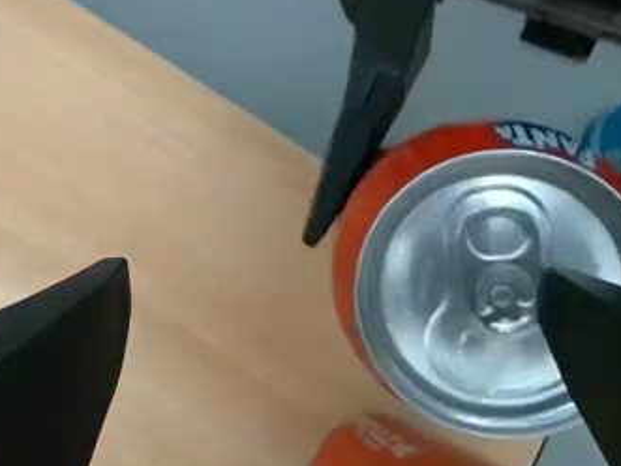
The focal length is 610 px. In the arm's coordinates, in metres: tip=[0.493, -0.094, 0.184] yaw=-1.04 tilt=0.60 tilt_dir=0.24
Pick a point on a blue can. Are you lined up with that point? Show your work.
Blue can: at (616, 132)
Going straight down, the gripper lands at: (238, 311)
Offset right in the picture ≈ 0.183 m
Offset up in the picture ≈ 0.084 m
Picture right, in the arm's axes = (cos(yaw), sin(yaw)) = (cos(-1.04), sin(-1.04)) = (0.506, -0.862)
Picture up, in the arm's axes = (-sin(yaw), cos(yaw)) = (0.862, 0.506)
Move = offset right × picture right + offset up × picture up = 0.183 × (0.506, -0.862) + 0.084 × (0.862, 0.506) = (0.165, -0.115) m
Target = tip + move = (0.493, -0.094) + (0.165, -0.115) = (0.658, -0.209) m
Distance to move = √(0.165² + (-0.115)²) = 0.201 m
Lined up (within 0.02 m)? 0.201 ≥ 0.02, so no
